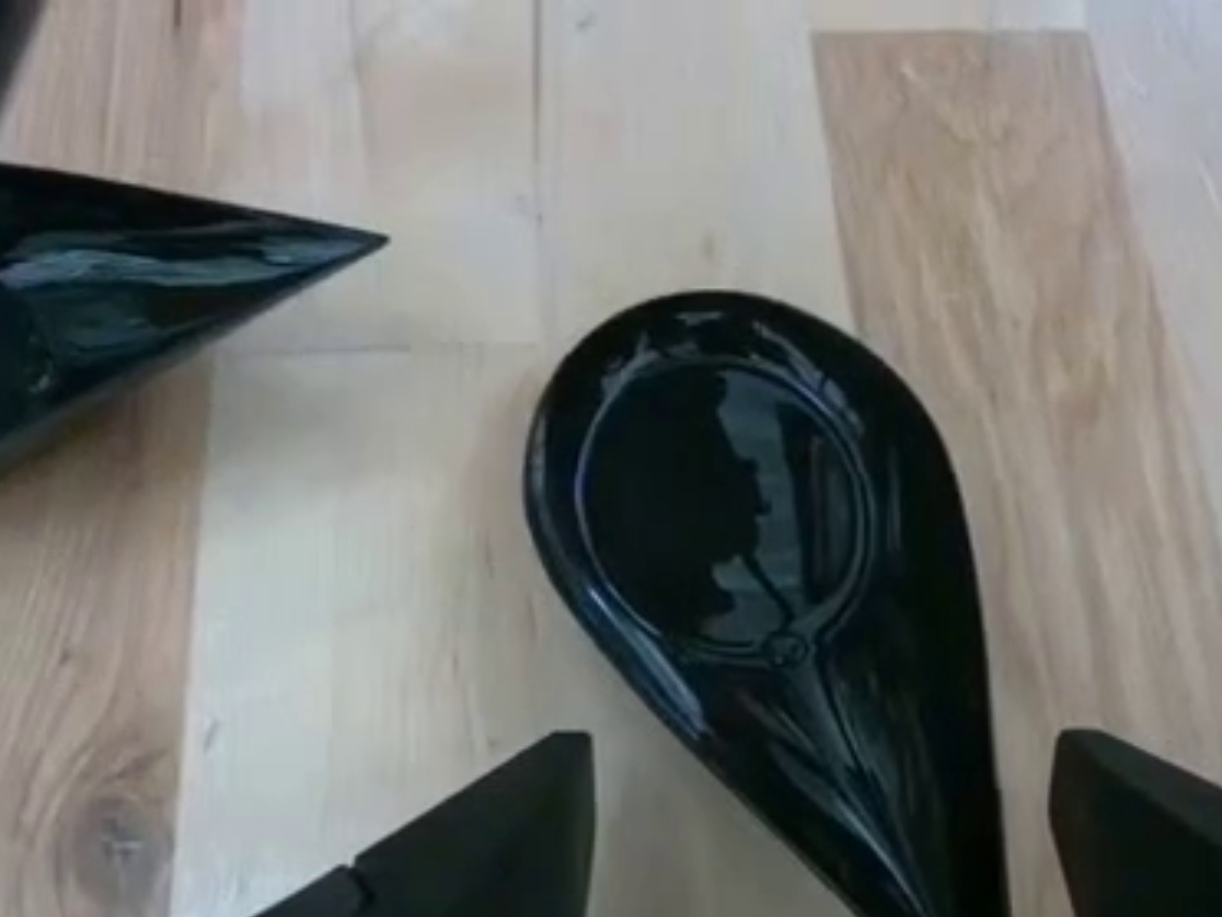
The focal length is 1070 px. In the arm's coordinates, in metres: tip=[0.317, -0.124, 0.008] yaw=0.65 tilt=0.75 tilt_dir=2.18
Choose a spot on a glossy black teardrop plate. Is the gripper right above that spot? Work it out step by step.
Glossy black teardrop plate: at (776, 609)
Where the gripper would land: (831, 787)
Gap right in the image ~ -0.005 m
Gap up in the image ~ 0.019 m
Image right, in the arm's axes = (cos(yaw), sin(yaw)) = (cos(0.65), sin(0.65)) = (0.796, 0.605)
Image up, in the arm's axes = (-sin(yaw), cos(yaw)) = (-0.605, 0.796)
Move = gap right * image right + gap up * image up = -0.005 * (0.796, 0.605) + 0.019 * (-0.605, 0.796) = (-0.015, 0.012) m
Goal = tip + move = (0.317, -0.124) + (-0.015, 0.012) = (0.302, -0.112) m
Distance to move = sqrt((-0.015)**2 + 0.012**2) = 0.019 m
Lined up (within 0.02 m)? 0.019 < 0.02, so yes
